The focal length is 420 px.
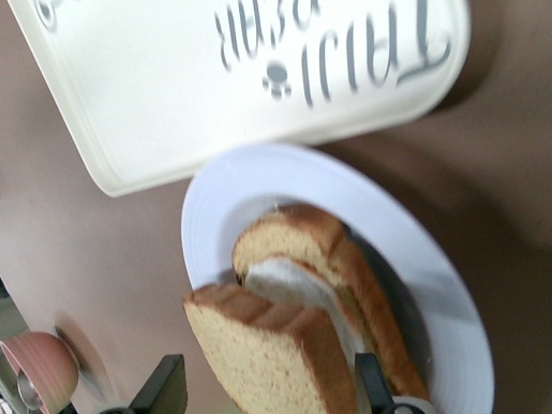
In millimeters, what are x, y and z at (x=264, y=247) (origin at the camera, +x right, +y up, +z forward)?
(-7, -24, 250)

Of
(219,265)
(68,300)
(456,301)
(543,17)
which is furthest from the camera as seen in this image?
(68,300)

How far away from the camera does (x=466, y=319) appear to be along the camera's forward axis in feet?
0.562

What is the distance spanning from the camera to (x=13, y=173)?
0.665m

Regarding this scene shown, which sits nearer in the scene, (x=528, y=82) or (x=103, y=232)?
(x=528, y=82)

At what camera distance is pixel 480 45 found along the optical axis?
0.159 m

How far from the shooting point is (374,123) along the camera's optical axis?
189 millimetres

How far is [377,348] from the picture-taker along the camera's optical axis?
0.678ft

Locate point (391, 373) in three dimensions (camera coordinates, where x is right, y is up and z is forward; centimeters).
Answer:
(5.8, -8.4, 20.4)

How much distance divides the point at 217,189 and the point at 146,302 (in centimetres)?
30.8

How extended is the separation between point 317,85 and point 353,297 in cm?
11.0

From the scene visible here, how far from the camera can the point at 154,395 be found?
12.4 cm

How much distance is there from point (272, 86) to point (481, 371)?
0.178 metres

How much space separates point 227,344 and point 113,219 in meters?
0.295

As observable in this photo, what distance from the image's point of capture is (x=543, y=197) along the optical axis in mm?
163

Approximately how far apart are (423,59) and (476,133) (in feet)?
0.125

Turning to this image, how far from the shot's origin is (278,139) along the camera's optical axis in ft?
0.812

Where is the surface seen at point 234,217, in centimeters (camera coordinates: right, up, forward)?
(-2.7, -0.7, 26.8)

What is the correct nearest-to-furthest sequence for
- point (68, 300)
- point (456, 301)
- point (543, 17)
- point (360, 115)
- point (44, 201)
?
point (543, 17) < point (456, 301) < point (360, 115) < point (44, 201) < point (68, 300)

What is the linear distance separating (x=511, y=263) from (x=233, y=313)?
0.450 feet

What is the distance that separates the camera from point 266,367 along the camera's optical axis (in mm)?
203

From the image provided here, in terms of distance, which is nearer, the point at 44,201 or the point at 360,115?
the point at 360,115

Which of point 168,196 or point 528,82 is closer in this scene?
point 528,82
